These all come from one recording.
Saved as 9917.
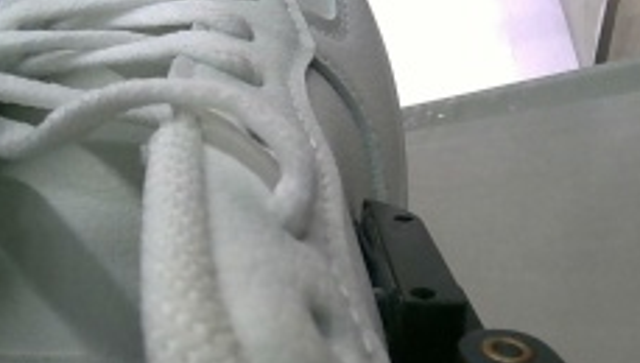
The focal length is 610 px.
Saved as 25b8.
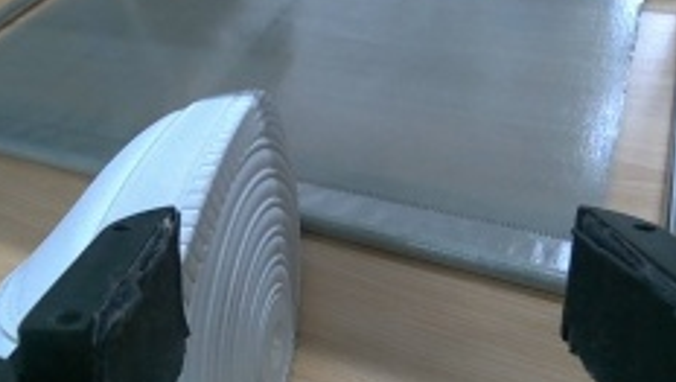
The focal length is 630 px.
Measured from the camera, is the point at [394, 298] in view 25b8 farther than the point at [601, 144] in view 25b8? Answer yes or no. no
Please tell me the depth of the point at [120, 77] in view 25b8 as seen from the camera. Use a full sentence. In camera coordinates, the point at [120, 77] in view 25b8 has a depth of 15.8 inches.
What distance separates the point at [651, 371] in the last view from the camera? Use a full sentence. The point at [651, 371] in the last view is at a depth of 3.1 inches.
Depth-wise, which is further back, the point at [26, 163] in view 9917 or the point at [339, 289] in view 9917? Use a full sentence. Between the point at [26, 163] in view 9917 and the point at [339, 289] in view 9917, the object deeper in the scene is the point at [26, 163] in view 9917.
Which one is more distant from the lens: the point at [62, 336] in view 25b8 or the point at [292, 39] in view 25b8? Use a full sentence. Of the point at [62, 336] in view 25b8 and the point at [292, 39] in view 25b8, the camera is farther from the point at [292, 39] in view 25b8.
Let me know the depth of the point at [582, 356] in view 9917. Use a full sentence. The estimated depth of the point at [582, 356] in view 9917 from the camera is 8.4 inches.
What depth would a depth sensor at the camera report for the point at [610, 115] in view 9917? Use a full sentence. Judging by eye, the point at [610, 115] in view 9917 is 12.1 inches from the camera.
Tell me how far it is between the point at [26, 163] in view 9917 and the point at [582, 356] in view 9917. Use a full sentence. The segment joining the point at [26, 163] in view 9917 and the point at [582, 356] in view 9917 has a length of 7.5 inches.
